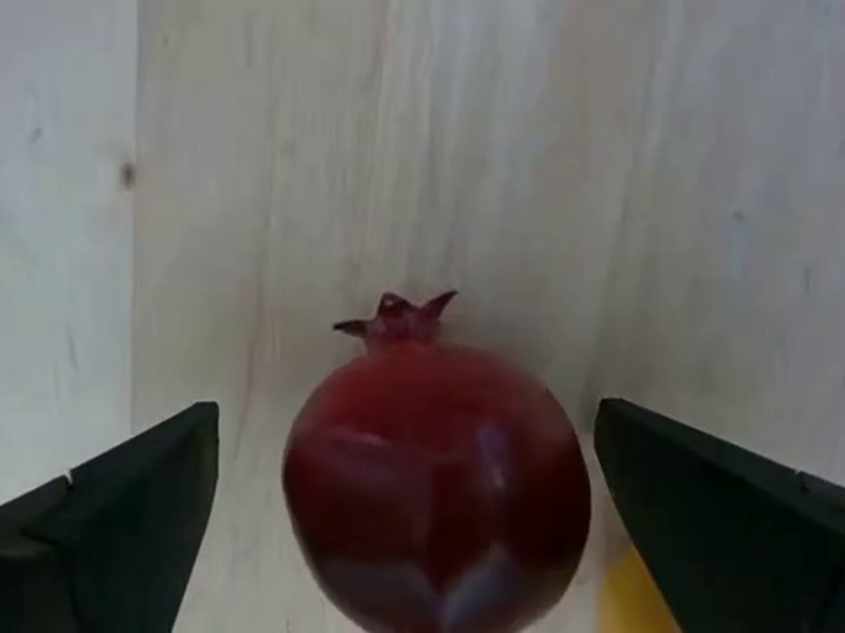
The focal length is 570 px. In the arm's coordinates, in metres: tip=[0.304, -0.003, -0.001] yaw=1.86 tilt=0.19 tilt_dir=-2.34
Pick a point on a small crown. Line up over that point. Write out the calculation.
Small crown: at (396, 324)
Going straight down, the gripper lands at: (405, 420)
Offset right in the image ≈ -0.003 m
Offset up in the image ≈ 0.020 m
Image right, in the arm's axes = (cos(yaw), sin(yaw)) = (cos(1.86), sin(1.86)) = (-0.285, 0.958)
Image up, in the arm's axes = (-sin(yaw), cos(yaw)) = (-0.958, -0.285)
Move = offset right × image right + offset up × image up = -0.003 × (-0.285, 0.958) + 0.020 × (-0.958, -0.285) = (-0.018, -0.009) m
New position = tip + move = (0.304, -0.003) + (-0.018, -0.009) = (0.286, -0.012) m
Distance to move = √((-0.018)² + (-0.009)²) = 0.02012 m
Lined up already (within 0.02 m)? 0.02012 ≥ 0.02, so no
